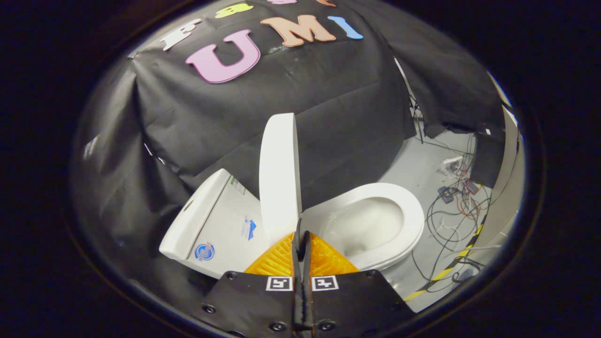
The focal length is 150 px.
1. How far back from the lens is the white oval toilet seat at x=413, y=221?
Somewhere near 293 millimetres.
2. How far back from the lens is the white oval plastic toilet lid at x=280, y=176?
Somewhere near 134 millimetres.
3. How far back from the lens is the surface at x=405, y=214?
Somewhere near 320 millimetres.
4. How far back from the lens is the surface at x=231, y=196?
Somewhere near 388 millimetres.
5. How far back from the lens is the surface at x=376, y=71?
Somewhere near 613 millimetres.
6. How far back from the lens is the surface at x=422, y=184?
Somewhere near 740 millimetres.
